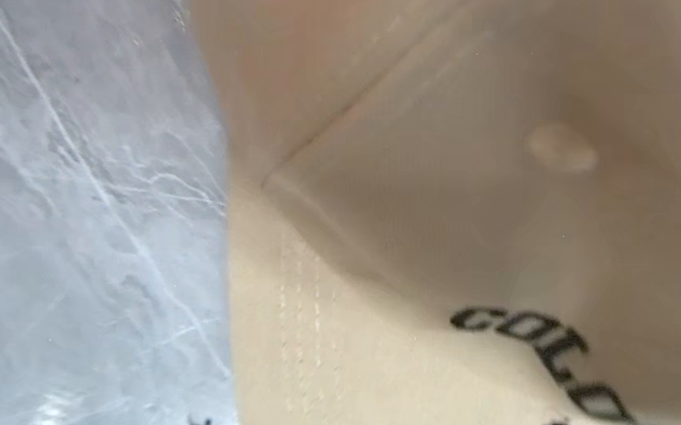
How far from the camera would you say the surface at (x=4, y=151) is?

From where the picture was taken, the surface at (x=4, y=151) is about 17.1 cm away.

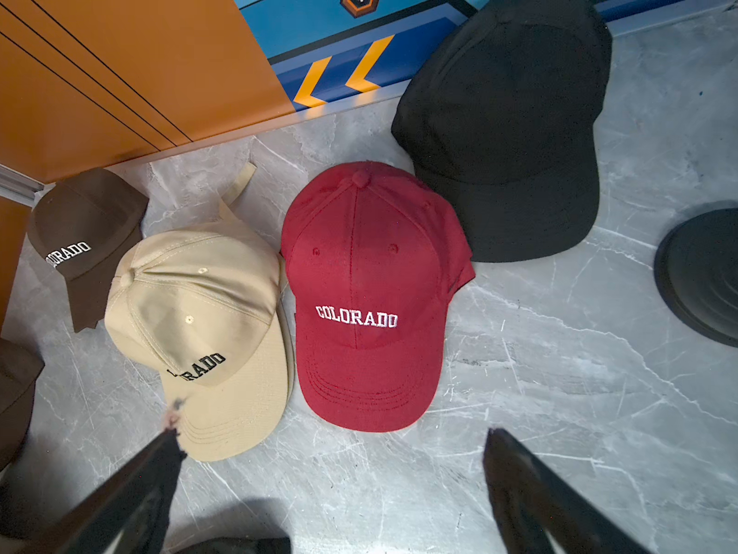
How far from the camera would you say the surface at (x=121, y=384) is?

From where the picture was taken, the surface at (x=121, y=384) is about 41.6 cm away.

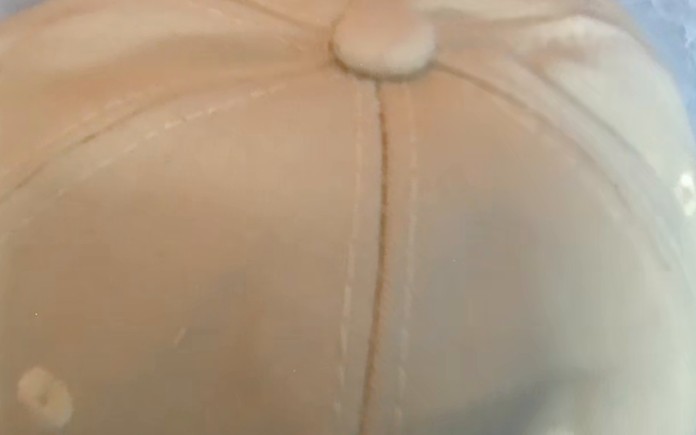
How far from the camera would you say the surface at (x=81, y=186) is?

From where the picture was taken, the surface at (x=81, y=186) is about 8.0 cm away.

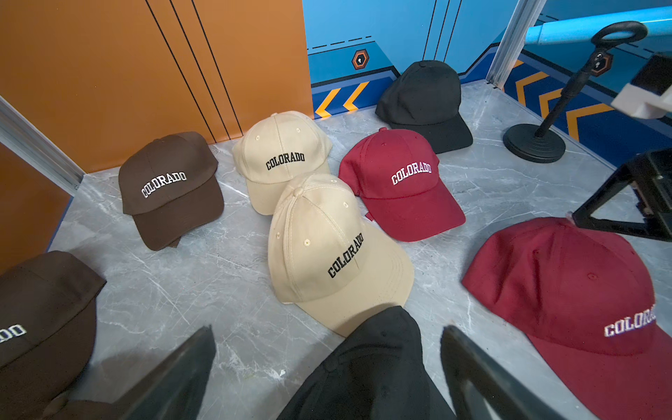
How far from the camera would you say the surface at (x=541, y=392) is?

From where the picture was taken, the surface at (x=541, y=392) is about 28.5 cm away.

